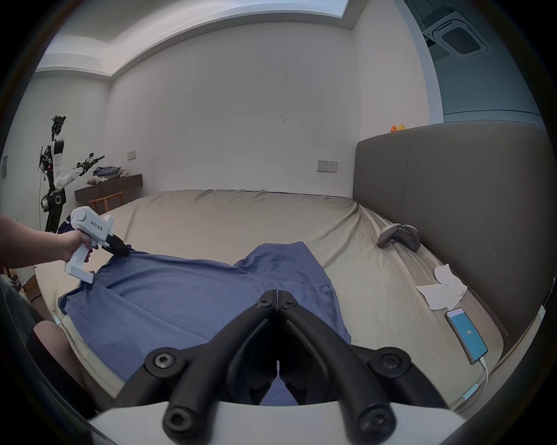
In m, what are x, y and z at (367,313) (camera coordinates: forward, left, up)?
(0.261, -0.174, -0.179)

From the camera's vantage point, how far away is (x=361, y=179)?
1.122m

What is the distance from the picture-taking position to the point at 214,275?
37.3 centimetres

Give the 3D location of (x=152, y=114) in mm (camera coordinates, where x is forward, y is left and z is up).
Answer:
(1160, 1351, 1156)

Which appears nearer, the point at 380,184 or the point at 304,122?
the point at 380,184

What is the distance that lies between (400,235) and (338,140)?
101.4 cm

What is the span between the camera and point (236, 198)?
1138 mm

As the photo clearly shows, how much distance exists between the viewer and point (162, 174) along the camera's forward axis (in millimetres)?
1399

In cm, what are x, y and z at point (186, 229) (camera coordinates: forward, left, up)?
(61.7, 38.3, -2.9)

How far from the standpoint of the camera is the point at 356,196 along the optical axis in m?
1.232

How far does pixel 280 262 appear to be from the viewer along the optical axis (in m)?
0.432

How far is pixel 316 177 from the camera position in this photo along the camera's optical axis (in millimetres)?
1342

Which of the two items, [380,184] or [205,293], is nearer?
[205,293]

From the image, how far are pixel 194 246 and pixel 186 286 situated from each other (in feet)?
0.654

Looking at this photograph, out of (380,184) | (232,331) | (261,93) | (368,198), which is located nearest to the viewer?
(232,331)

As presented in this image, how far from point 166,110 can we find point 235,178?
1.078m

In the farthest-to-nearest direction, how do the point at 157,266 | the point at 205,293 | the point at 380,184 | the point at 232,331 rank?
1. the point at 380,184
2. the point at 157,266
3. the point at 205,293
4. the point at 232,331

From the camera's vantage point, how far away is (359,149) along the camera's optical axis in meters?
1.109

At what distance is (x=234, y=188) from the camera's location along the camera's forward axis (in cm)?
142.1

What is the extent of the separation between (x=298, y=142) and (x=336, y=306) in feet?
4.180

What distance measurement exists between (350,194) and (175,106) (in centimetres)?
188.0

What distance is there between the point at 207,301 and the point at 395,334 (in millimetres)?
371

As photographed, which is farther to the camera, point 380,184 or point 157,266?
point 380,184
